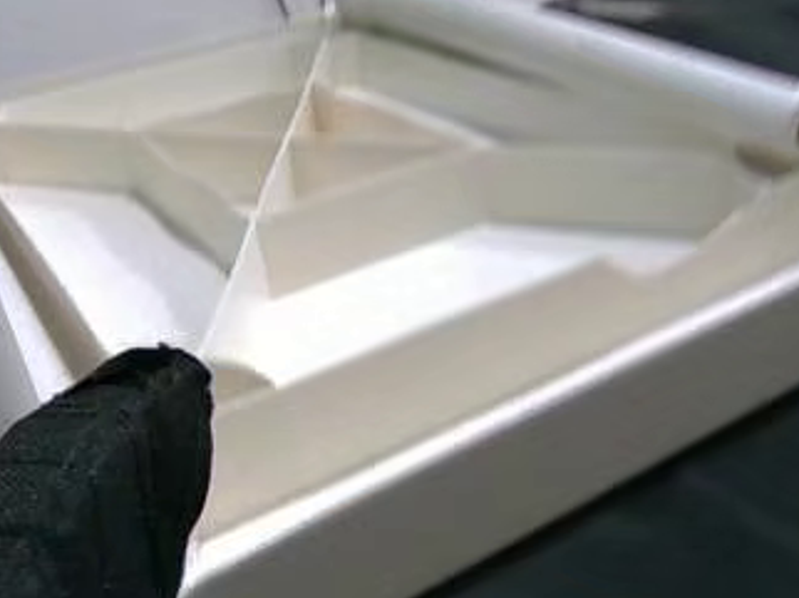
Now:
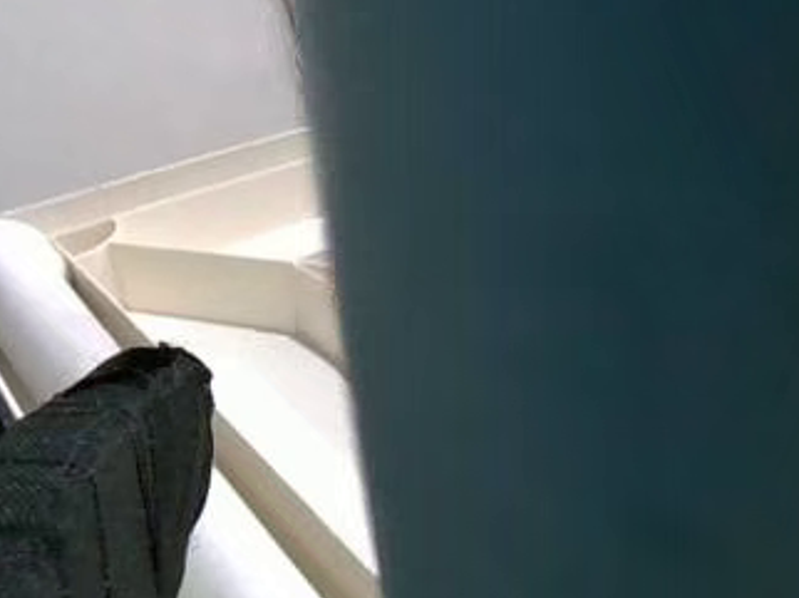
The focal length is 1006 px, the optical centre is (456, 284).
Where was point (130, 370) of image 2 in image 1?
on the gripper
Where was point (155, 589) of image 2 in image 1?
on the gripper
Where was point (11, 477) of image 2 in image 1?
on the gripper
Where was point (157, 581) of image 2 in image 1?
on the gripper
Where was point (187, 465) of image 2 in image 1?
on the gripper
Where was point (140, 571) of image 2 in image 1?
on the gripper
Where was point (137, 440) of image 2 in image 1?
on the gripper
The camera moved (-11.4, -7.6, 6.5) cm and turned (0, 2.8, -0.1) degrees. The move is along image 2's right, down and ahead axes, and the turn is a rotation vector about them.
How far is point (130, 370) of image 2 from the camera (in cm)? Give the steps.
Match in image 1: it moves with the camera, so can't triangulate
Depth by eye ~ 9.7 cm
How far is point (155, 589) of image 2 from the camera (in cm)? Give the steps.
Match in image 1: it moves with the camera, so can't triangulate
Depth by eye ~ 8.5 cm
